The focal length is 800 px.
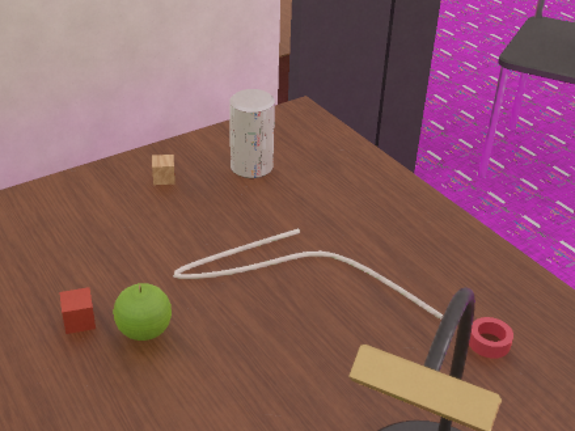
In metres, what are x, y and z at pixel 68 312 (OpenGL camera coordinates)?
(-0.258, -0.114, -0.925)

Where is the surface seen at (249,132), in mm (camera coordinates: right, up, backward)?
(-56, 120, -1166)

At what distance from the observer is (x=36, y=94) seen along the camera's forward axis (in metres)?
1.249

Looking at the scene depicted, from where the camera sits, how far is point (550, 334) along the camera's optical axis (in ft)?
3.205

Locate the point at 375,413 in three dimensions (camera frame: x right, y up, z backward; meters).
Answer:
(0.094, -0.213, -0.870)

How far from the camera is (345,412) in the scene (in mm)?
870

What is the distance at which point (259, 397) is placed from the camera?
0.880 meters

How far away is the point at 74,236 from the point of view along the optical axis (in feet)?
3.587

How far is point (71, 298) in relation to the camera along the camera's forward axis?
3.091ft

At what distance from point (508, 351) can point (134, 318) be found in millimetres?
435

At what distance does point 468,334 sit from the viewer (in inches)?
24.75

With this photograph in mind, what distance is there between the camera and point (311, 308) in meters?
0.996

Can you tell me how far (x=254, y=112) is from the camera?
114.6cm
